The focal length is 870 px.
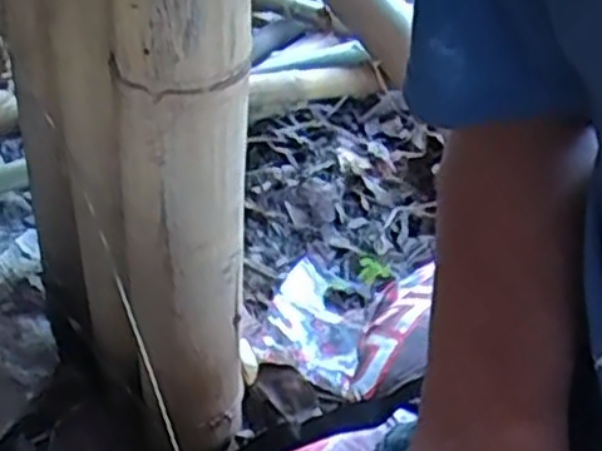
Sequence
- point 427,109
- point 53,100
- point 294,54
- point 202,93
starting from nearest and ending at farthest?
point 427,109 → point 202,93 → point 53,100 → point 294,54

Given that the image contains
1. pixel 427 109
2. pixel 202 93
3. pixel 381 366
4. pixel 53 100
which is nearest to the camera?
pixel 427 109

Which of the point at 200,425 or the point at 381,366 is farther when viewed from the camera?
the point at 200,425

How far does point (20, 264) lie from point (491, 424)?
728 millimetres

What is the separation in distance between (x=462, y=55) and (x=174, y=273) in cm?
33.0

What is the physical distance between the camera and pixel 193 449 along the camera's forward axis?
2.466 feet

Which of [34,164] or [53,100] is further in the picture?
[34,164]

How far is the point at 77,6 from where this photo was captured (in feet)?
1.810

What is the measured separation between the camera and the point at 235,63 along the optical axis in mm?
531

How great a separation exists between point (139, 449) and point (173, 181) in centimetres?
30.5

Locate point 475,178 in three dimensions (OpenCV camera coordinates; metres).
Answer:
(0.078, -0.021, 0.392)

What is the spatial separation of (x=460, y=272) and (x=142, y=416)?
1.537ft

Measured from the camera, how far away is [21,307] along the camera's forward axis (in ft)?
2.575

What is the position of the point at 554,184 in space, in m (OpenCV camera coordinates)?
(0.106, -0.017, 0.370)

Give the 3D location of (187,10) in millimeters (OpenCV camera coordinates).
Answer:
(-64, -120, 484)

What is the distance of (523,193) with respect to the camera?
0.376 m

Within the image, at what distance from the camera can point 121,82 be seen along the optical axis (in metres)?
0.528

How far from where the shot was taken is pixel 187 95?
0.520m

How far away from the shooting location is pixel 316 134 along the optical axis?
3.808 feet

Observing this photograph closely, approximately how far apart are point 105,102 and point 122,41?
111mm

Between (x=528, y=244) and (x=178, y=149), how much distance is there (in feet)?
0.853

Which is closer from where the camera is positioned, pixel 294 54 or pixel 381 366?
pixel 381 366

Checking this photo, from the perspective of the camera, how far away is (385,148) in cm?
116.1
